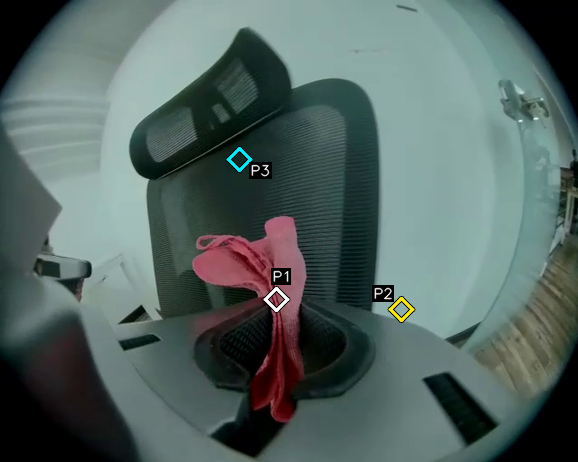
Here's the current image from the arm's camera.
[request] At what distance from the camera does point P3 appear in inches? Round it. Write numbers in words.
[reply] Eight inches.
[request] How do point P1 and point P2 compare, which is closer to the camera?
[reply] Point P1.
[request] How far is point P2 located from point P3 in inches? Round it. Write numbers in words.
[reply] Thirteen inches.
